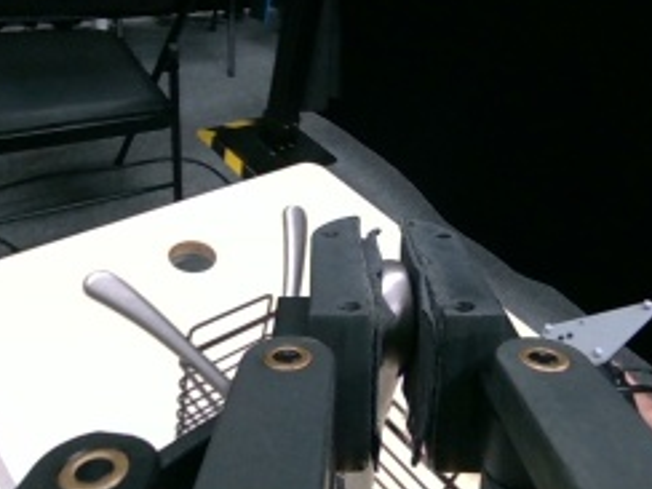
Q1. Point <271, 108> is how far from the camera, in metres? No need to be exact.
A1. 1.8 m

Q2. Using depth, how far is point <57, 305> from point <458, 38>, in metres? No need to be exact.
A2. 1.2 m

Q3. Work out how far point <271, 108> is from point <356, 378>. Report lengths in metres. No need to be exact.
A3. 1.8 m

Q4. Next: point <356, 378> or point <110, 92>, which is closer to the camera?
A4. point <356, 378>

